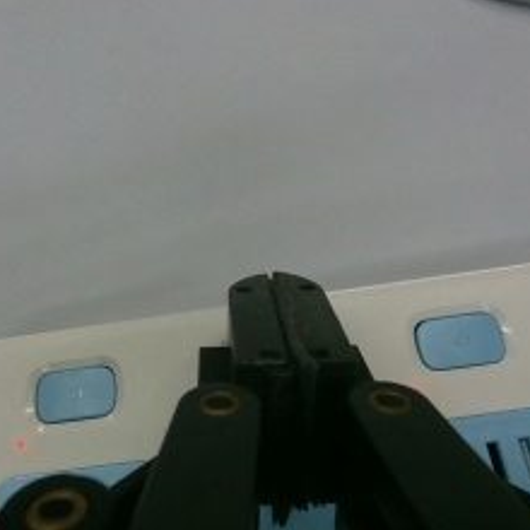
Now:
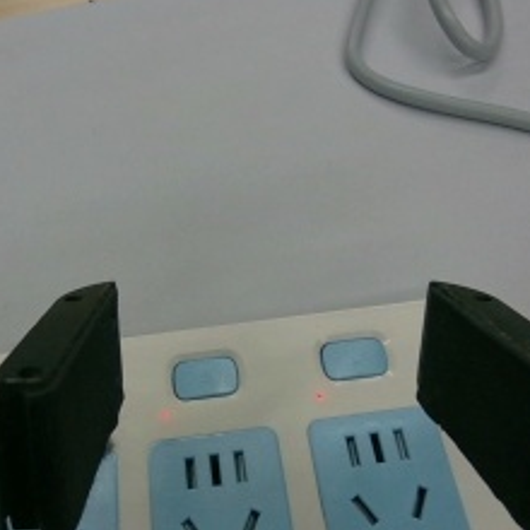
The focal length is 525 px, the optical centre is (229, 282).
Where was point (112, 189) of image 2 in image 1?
[134, 122]
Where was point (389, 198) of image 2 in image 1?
[481, 123]
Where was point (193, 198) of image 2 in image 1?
[234, 131]
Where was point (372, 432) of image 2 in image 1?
[489, 441]
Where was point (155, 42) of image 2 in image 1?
out of view
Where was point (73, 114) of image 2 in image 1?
[84, 32]
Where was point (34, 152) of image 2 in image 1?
[40, 81]
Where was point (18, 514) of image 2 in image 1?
on the gripper
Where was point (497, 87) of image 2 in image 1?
out of view
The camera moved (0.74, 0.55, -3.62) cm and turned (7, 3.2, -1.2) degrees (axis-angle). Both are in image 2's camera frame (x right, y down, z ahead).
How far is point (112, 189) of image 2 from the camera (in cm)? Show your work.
In image 1: (134, 122)
Lens distortion: small
Without the rotation = (134, 122) rotated by (-7, -3.2, 1.2) degrees = (109, 186)
Disparity in x = 109 - 112 = -3 px, too small to triangulate
Depth by eye ≈ 22.1 cm
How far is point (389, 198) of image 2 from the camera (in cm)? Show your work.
In image 1: (481, 123)
Lens distortion: small
Without the rotation = (481, 123) rotated by (-7, -3.2, 1.2) degrees = (442, 198)
Disparity in x = 442 - 389 = 53 px
Pixels from centre = 442 - 229 = 213 px
Depth = (focal length × move right - pixels from centre × move ahead) / disparity = (525 × 0.74 - 213 × (-3.62)) / 53 = (388.5 - (-771.06)) / 53 = 1159.56 / 53 = 21.9 cm
